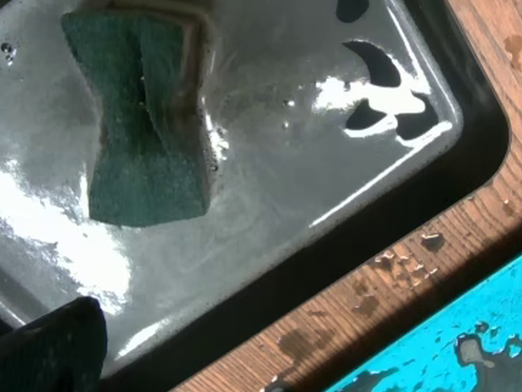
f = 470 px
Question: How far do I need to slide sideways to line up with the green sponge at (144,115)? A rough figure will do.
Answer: 7 centimetres to the left.

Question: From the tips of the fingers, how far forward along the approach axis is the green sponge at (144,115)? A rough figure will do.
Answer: 11 centimetres.

